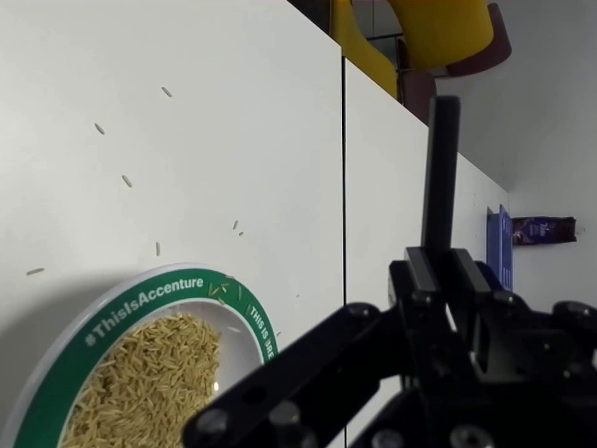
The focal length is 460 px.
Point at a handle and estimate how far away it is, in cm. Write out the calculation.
Position in the image: (442, 174)
Endpoints: (435, 252), (446, 95)
Span in pixels = √((446 − 435)² + (252 − 95)²) = 157 px
Actual span ≈ 5.4 cm
Distance = focal length × actual span / span in pixels = 460 × 5.4 / 157 = 15.8 cm
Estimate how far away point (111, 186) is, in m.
0.260
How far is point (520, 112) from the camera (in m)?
1.771
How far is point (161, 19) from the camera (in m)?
0.293
